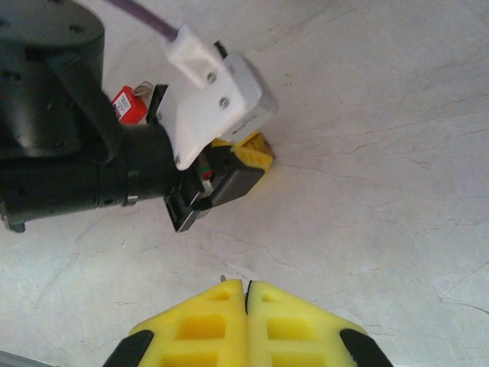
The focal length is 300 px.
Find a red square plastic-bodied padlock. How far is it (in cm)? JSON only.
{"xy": [130, 107], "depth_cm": 36.5}
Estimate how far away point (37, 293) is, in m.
0.443
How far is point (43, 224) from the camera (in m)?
0.454
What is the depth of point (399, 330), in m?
0.229
